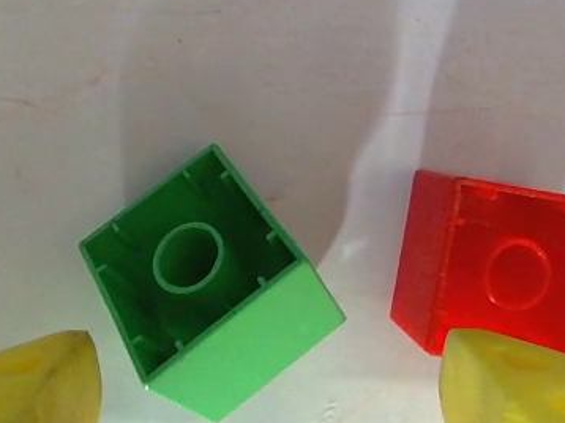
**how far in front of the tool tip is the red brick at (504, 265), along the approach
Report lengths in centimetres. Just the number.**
2.3

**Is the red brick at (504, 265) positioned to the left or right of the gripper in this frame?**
right

